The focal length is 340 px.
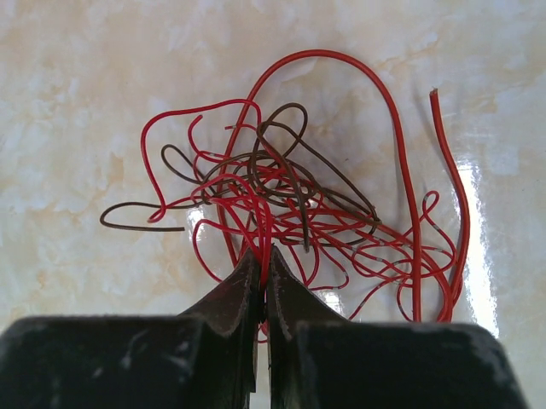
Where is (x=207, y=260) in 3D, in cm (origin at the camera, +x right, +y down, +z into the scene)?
(-4.0, 3.3, 20.6)

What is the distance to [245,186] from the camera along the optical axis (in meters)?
0.18

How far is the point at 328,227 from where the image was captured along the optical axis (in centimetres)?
18.0

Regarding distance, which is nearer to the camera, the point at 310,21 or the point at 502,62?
the point at 502,62

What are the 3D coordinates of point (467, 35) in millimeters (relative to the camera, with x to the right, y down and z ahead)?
(89, -79, 151)

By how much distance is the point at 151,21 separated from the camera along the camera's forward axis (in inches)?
7.99

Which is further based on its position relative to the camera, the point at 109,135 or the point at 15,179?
the point at 15,179

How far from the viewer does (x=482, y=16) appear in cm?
14.9

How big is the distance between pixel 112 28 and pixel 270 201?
15.4cm

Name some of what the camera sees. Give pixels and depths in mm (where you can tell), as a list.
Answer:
- pale counter [102,102]: 220 mm
- cables [273,192]

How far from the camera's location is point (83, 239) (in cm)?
23.7

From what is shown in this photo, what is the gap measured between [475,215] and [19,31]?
31.7 centimetres

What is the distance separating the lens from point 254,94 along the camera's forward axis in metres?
0.18

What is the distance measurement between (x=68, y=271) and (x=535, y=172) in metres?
0.29

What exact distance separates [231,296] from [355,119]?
0.392 ft

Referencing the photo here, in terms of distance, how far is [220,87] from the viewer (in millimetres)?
193

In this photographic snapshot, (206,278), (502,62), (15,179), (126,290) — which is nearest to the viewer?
(502,62)

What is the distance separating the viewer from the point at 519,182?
0.493ft
